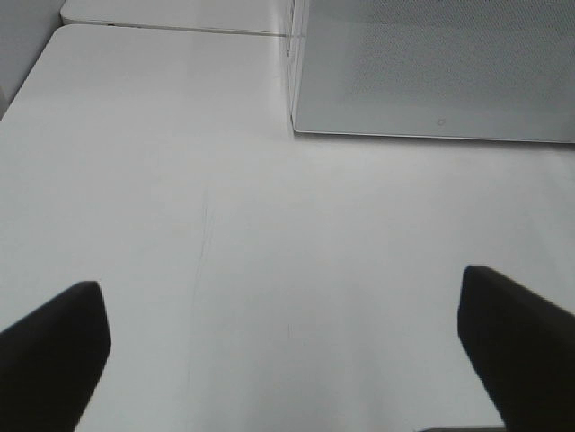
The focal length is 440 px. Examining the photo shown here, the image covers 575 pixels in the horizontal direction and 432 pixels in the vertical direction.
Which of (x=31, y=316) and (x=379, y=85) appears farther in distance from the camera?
(x=379, y=85)

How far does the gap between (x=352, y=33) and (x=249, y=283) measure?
0.868 ft

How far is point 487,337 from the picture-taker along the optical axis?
10.8 cm

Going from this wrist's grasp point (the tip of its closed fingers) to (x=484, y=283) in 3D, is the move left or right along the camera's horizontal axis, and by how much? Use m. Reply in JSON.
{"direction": "right", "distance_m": 0.048}

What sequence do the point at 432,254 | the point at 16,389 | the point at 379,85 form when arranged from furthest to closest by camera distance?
1. the point at 379,85
2. the point at 432,254
3. the point at 16,389

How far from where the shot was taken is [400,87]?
495 mm

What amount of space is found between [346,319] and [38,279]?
0.277 meters

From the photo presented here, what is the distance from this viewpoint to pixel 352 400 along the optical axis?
35.0cm

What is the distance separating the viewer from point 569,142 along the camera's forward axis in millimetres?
563

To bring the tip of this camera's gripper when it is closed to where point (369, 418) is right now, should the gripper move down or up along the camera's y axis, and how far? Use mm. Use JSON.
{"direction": "down", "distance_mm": 138}

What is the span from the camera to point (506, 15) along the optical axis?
43.6 centimetres

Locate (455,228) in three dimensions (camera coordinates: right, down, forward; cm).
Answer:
(18.1, 3.4, 47.5)

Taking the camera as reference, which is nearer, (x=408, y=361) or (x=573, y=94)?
(x=408, y=361)

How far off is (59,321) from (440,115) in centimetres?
50.2

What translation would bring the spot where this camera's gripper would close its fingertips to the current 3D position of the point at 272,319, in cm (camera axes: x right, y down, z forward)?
(-1.1, 7.7, 27.0)

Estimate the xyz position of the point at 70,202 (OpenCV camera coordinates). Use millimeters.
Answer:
(-222, 6, 462)

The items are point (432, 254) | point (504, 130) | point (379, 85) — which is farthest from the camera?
point (504, 130)

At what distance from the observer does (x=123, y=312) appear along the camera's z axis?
0.385m

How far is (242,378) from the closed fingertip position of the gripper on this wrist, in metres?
0.262

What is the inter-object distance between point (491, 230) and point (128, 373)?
0.378m

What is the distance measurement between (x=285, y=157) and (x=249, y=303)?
0.197 metres

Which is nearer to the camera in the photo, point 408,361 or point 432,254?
point 408,361

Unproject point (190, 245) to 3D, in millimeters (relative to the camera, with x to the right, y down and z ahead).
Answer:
(-93, 48, 437)

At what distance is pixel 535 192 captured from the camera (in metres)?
0.518

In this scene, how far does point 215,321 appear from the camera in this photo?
1.265 feet

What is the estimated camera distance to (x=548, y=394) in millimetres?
86

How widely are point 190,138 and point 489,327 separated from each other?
1.555 ft
